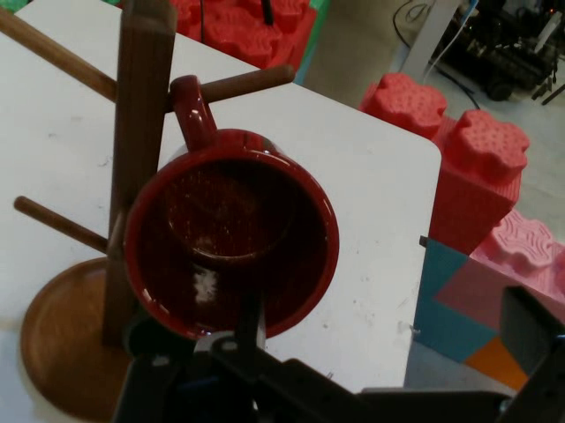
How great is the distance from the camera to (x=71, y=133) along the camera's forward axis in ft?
1.919

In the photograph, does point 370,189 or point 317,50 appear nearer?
point 370,189

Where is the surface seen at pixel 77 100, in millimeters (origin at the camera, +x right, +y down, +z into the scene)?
(-236, -128, 618)

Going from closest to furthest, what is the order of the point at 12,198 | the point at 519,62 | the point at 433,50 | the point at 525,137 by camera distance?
1. the point at 12,198
2. the point at 525,137
3. the point at 433,50
4. the point at 519,62

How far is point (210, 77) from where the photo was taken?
70.8cm

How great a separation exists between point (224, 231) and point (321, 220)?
0.274 ft

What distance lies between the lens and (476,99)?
182.7 centimetres

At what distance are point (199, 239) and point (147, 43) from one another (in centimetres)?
12.3

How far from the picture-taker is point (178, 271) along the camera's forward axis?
28.7cm

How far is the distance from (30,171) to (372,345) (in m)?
0.378

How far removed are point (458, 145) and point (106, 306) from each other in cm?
63.8

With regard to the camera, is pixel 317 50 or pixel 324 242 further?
pixel 317 50

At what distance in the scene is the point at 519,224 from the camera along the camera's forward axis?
980 mm

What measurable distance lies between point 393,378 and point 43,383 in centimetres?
29.4

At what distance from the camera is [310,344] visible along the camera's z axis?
49.2 cm

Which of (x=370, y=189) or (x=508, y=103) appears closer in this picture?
(x=370, y=189)

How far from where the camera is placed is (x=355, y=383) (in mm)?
478

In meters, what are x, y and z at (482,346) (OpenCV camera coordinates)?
(0.403, 0.276, 1.090)

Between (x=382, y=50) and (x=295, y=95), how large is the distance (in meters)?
1.258

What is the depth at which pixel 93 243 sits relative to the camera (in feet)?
1.099

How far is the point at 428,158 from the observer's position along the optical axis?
71.4cm

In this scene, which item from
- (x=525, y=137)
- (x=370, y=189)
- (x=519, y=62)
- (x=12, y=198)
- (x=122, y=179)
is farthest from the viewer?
(x=519, y=62)

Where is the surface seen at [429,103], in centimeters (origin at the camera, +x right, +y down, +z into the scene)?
(23.7, -17.4, 86.9)
